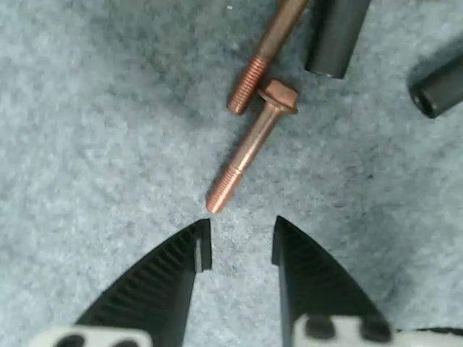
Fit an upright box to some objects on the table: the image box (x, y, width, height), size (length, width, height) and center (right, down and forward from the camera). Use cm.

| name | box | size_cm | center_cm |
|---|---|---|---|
| copper hex bolt | [206, 80, 93, 133] | [7.2, 1.6, 1.7] | [0.8, -1.0, 15.9] |

